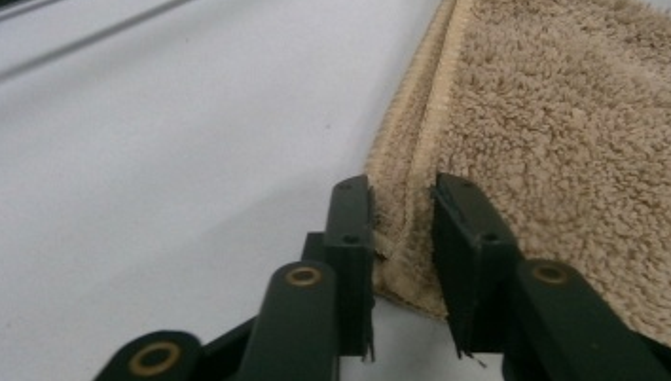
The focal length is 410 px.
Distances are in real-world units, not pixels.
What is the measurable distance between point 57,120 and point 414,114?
0.323 feet

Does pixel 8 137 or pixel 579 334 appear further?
pixel 8 137

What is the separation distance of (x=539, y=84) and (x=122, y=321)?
0.425ft

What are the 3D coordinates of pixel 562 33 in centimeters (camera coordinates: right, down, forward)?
(7.6, -5.3, 13.3)

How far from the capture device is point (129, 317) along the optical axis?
0.328 ft

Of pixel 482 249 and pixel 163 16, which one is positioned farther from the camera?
pixel 163 16

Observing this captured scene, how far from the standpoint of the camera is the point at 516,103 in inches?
4.55

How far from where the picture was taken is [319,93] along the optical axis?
0.432 ft

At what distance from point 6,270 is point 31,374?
2.5 centimetres

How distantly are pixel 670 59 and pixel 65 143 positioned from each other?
7.62 inches

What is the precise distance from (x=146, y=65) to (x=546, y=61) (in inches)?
4.88

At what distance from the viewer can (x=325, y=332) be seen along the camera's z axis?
5.6 centimetres

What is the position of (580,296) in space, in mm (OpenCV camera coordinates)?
(36, 16, 59)

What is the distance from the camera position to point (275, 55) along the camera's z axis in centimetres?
13.5

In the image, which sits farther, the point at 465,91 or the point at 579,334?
the point at 465,91

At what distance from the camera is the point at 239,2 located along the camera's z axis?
0.142 meters

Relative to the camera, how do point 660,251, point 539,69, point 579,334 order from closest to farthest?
point 579,334 < point 660,251 < point 539,69

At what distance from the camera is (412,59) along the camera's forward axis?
0.129 m

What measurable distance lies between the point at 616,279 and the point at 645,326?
12mm

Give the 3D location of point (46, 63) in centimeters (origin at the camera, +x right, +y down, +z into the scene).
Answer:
(-8.4, -3.7, 12.4)

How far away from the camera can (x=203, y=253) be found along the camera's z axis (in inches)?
4.24

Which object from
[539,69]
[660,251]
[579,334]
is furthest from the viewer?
[539,69]

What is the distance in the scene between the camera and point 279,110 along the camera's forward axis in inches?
5.01
